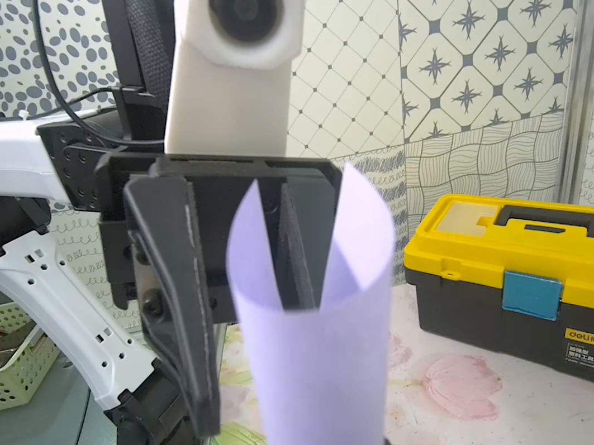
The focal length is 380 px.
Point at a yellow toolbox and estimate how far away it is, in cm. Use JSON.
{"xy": [581, 289], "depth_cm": 44.6}
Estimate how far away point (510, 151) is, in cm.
73.4
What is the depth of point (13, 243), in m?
0.38
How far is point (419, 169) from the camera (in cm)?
71.7
